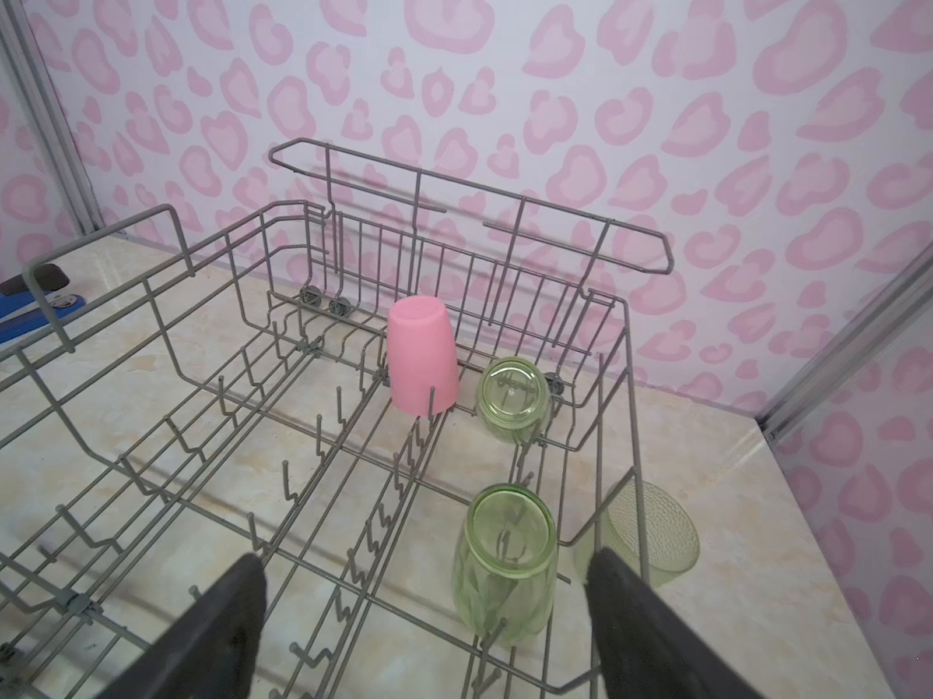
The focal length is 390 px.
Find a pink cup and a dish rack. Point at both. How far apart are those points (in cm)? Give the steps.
Pink cup: pixel (420, 331), depth ≈ 37.7 cm
Dish rack: pixel (292, 309), depth ≈ 61.0 cm
Difference in the image plane ≈ 20.6 cm
Depth difference = 61.0 - 37.7 = 23.3 cm
Distance = sqrt(difference in the image plane^2 + depth difference^2) = sqrt(20.6^2 + 23.3^2) = 31.1 cm
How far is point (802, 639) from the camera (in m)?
0.376
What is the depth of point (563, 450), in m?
0.496
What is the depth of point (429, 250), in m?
0.605
